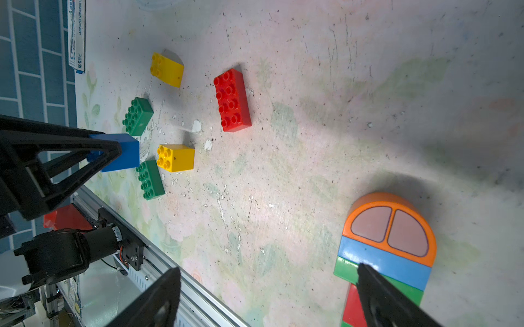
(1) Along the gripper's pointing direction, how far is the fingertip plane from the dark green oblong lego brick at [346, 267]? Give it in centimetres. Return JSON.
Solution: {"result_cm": 4.9}
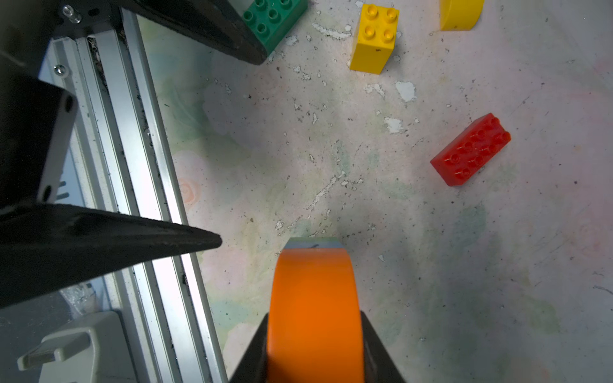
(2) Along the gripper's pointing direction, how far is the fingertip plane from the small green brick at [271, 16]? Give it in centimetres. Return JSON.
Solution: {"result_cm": 18.5}
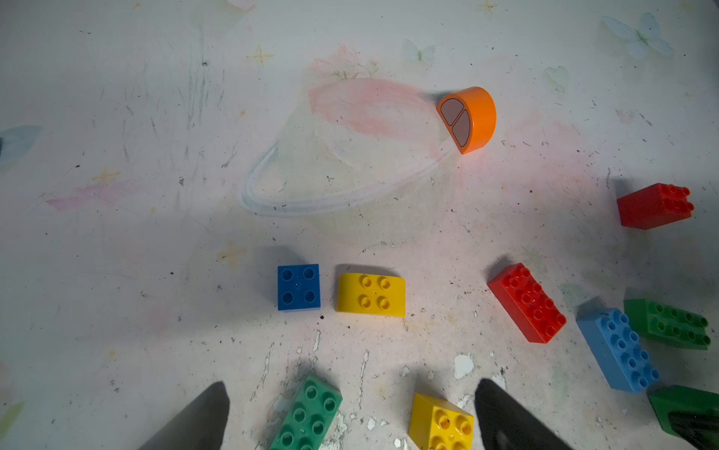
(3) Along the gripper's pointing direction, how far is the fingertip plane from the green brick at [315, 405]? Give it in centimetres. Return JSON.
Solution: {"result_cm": 5.5}
